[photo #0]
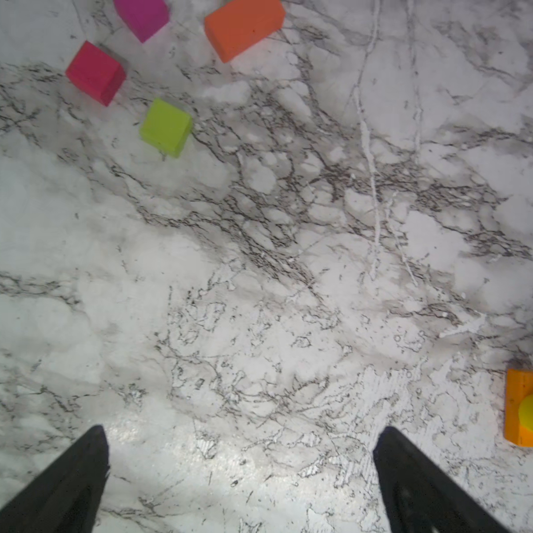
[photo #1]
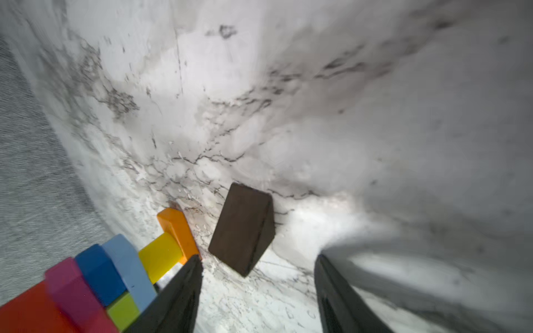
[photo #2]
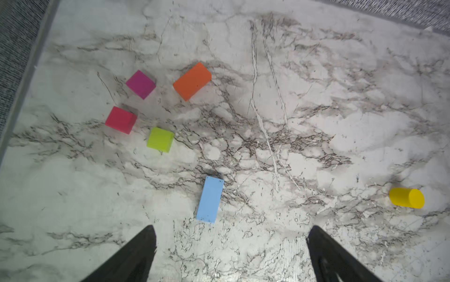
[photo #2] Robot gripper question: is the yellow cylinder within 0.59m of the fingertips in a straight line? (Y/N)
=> Y.
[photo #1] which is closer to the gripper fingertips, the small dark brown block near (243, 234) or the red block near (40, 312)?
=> The small dark brown block.
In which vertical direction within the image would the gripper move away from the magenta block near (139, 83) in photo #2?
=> Down.
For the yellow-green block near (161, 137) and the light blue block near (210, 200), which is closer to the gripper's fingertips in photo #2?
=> The light blue block.
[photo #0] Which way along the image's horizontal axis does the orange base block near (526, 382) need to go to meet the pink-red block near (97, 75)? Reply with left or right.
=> Left.
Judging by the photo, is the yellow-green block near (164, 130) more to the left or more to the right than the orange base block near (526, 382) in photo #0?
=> Left.
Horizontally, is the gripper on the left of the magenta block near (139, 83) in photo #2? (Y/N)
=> N.
